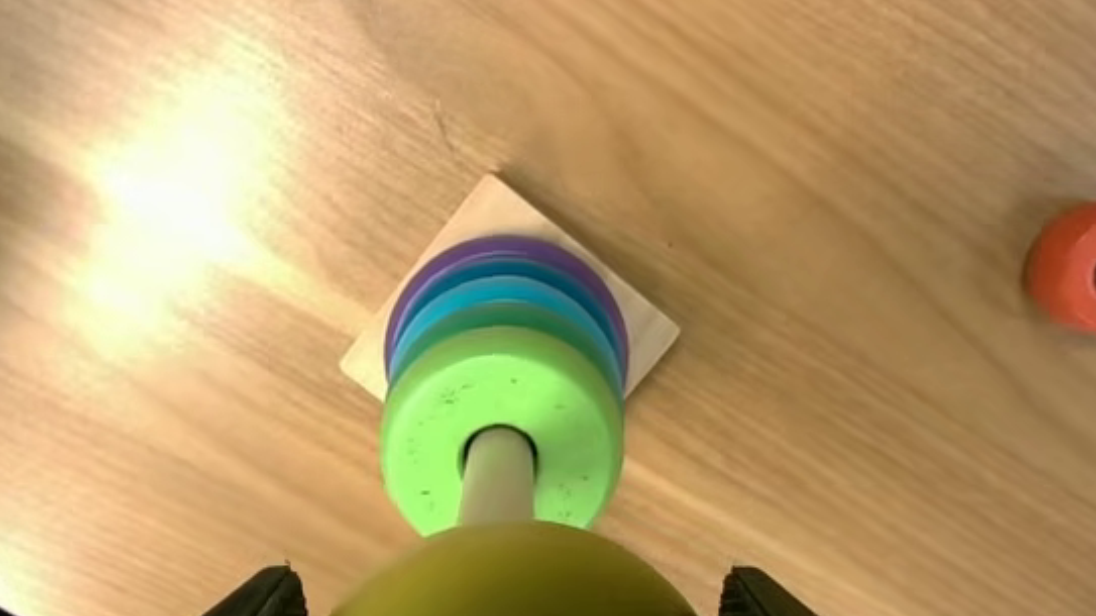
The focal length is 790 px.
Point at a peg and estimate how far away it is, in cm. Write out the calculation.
Position in the image: (497, 477)
Opposite edges: (463, 475), (534, 479)
Size in the image = √((534 - 463)² + (479 - 475)²) = 71 px
True size ≈ 1.4 cm
Depth = focal length × true size / size in the image = 790 × 1.4 / 71 = 15.6 cm
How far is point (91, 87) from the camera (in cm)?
26.5
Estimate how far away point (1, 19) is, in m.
0.260
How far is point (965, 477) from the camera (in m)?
0.293
